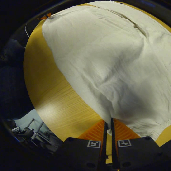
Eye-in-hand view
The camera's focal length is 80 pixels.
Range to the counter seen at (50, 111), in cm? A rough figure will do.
approx. 14 centimeters
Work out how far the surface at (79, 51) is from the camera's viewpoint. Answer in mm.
approx. 111 millimeters
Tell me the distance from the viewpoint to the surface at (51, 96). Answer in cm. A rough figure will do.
approx. 14 centimeters
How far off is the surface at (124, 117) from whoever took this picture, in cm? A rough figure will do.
approx. 10 centimeters
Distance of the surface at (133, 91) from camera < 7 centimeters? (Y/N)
N
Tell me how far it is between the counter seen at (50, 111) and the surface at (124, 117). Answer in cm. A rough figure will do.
approx. 15 centimeters
